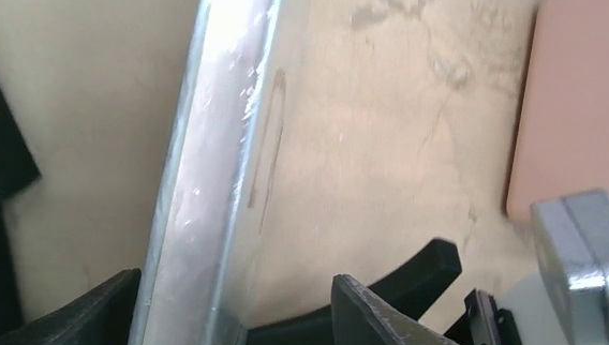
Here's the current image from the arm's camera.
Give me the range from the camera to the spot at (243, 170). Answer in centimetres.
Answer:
9.8cm
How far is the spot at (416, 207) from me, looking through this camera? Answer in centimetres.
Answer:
33.4cm
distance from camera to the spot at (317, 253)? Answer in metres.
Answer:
0.282m
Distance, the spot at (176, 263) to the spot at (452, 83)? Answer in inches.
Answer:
11.9in
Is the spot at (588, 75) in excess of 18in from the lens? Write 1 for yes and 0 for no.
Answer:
0
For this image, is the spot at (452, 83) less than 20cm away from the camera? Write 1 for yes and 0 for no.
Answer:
0
